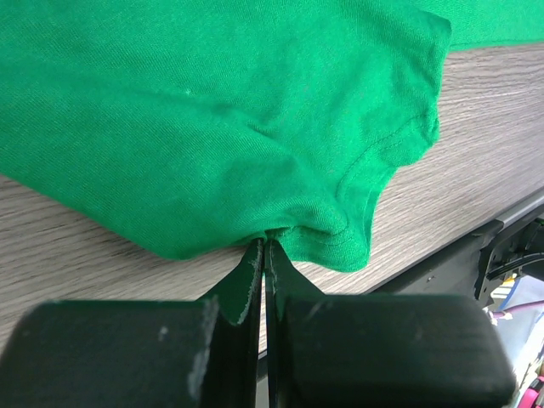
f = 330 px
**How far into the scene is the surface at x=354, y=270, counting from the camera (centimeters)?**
17.1 centimeters, roughly.

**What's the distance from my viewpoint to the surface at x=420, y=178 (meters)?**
Maybe 0.217 meters.

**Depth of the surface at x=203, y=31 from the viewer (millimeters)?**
Roughly 109 millimeters.

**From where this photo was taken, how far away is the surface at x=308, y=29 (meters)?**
Roughly 0.132 meters from the viewpoint.

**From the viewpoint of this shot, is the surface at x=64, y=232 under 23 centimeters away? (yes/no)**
yes

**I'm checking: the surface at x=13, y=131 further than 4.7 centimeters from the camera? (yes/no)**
yes

